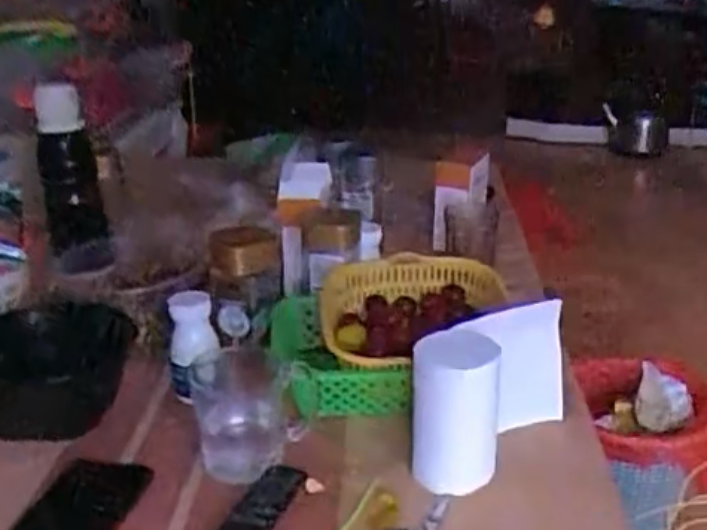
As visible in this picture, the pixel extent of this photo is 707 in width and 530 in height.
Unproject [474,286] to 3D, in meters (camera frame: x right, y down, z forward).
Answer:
(0.135, 0.024, 0.916)

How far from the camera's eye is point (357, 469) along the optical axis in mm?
728

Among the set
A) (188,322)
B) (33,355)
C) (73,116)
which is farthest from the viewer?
(73,116)

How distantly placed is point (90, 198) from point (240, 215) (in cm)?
18.4

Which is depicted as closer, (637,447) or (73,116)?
(73,116)

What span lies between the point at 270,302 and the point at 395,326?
13.4 centimetres

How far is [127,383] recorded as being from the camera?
85.9cm

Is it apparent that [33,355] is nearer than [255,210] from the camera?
Yes

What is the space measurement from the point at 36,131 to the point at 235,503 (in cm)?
57.6

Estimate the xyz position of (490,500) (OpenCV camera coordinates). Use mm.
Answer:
(136, 235, 813)

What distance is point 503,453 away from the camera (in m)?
0.820

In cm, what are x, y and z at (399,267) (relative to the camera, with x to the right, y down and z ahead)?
(5.2, 0.3, 92.1)

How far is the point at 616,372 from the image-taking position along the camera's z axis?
1275 mm

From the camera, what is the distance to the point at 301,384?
0.783 meters

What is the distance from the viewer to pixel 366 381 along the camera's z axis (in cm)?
77.7

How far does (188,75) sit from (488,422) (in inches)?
34.85

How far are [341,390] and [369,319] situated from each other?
0.125 metres

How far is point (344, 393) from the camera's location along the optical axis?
0.787 meters

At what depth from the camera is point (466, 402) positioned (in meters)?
0.691

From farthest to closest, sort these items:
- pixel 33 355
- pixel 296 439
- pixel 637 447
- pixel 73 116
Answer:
1. pixel 637 447
2. pixel 73 116
3. pixel 33 355
4. pixel 296 439

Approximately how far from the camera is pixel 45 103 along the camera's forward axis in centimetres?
106.0

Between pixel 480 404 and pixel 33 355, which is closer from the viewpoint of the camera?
pixel 480 404

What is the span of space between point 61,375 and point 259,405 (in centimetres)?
27.3
